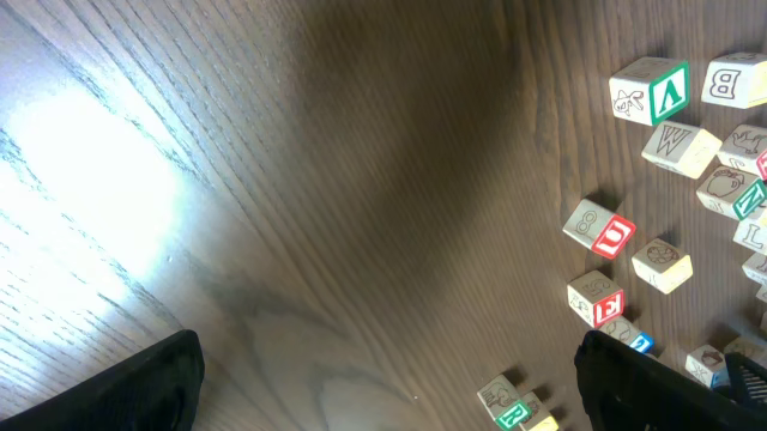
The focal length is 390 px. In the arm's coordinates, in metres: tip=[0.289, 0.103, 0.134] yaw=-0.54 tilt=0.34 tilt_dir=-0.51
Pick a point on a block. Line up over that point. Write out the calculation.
Block: pixel (651, 84)
Going straight down, the gripper lands at: (298, 169)
Offset right in the image ≈ 0.209 m
Offset up in the image ≈ 0.044 m
Image right, in the arm's axes = (cos(yaw), sin(yaw)) = (cos(-0.54), sin(-0.54)) = (0.858, -0.514)
Image up, in the arm's axes = (-sin(yaw), cos(yaw)) = (0.514, 0.858)
Move = offset right * image right + offset up * image up = 0.209 * (0.858, -0.514) + 0.044 * (0.514, 0.858) = (0.202, -0.070) m
Target = tip + move = (0.289, 0.103) + (0.202, -0.070) = (0.491, 0.033) m
Distance to move = sqrt(0.202^2 + (-0.070)^2) = 0.214 m
Lined up to begin with (within 0.02 m)? 0.214 >= 0.02, so no
